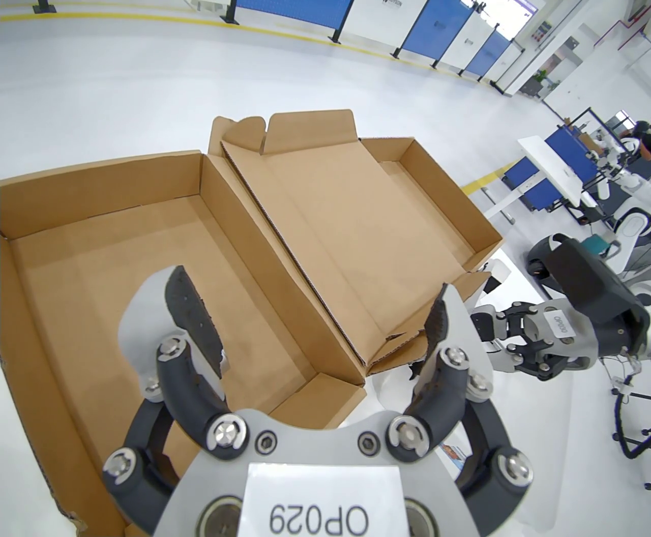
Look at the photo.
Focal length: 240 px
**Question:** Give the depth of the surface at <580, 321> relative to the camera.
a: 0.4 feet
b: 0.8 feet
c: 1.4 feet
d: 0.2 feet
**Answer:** b

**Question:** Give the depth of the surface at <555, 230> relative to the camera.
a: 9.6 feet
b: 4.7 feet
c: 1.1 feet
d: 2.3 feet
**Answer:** a

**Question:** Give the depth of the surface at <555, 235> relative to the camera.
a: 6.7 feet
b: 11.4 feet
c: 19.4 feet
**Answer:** a

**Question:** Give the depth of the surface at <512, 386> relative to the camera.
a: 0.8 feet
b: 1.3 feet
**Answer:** b

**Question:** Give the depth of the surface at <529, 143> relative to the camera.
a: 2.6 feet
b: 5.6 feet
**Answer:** b

